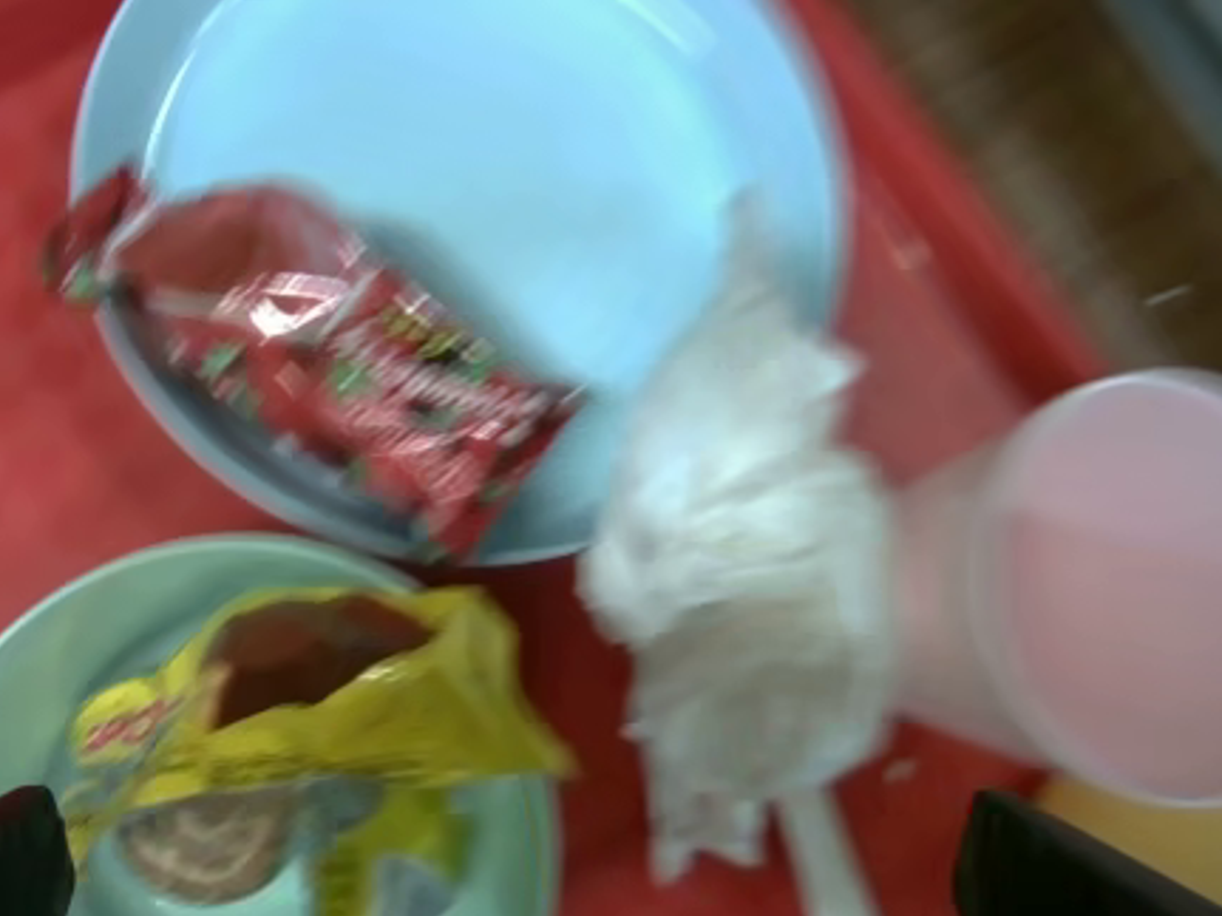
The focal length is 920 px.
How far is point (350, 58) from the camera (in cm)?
24.1
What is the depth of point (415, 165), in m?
0.24
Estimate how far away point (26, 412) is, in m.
0.22
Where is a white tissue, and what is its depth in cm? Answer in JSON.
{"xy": [735, 562], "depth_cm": 17.8}
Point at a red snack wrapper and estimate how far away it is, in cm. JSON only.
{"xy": [301, 327], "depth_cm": 19.3}
